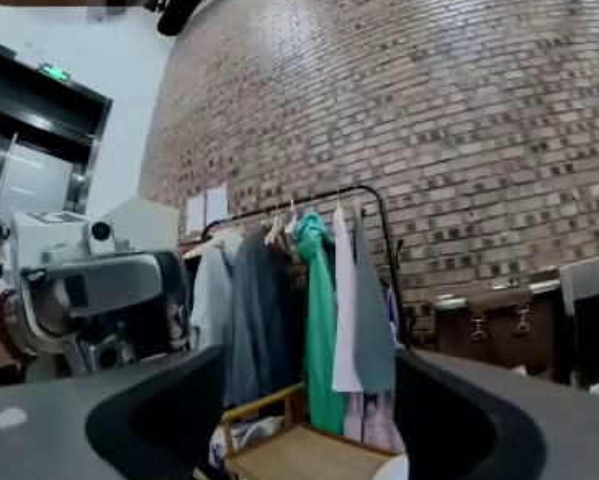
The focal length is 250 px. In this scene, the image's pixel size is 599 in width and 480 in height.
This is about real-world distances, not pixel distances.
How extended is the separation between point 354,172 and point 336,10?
1.418m

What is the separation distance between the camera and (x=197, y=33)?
8.481 feet

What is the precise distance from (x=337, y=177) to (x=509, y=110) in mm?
925

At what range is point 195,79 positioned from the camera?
2.263 metres

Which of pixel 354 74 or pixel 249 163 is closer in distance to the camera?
pixel 354 74

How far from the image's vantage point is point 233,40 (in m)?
2.061

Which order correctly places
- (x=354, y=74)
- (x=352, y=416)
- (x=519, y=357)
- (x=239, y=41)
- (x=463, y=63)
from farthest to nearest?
(x=239, y=41)
(x=354, y=74)
(x=463, y=63)
(x=352, y=416)
(x=519, y=357)

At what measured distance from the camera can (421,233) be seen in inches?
40.10

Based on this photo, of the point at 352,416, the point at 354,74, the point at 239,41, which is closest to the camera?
the point at 352,416

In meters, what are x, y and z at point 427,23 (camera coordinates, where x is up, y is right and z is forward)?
(1.308, 0.764, 1.083)

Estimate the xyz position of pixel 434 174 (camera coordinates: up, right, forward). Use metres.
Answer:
(0.298, 0.615, 1.015)

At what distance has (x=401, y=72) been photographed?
1147mm

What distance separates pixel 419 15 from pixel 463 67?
54.2 centimetres

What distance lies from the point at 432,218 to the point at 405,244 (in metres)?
0.170

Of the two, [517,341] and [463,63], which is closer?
[517,341]

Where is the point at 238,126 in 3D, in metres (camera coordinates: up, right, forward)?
(0.849, -0.469, 1.740)

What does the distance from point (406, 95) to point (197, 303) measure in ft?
4.649

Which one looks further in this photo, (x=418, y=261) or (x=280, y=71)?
(x=280, y=71)

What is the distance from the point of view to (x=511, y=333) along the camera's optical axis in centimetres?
43.6

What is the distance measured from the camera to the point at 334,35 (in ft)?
4.663

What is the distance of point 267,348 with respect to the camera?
933 mm

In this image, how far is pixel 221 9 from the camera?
2406 millimetres

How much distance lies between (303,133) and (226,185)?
663 mm
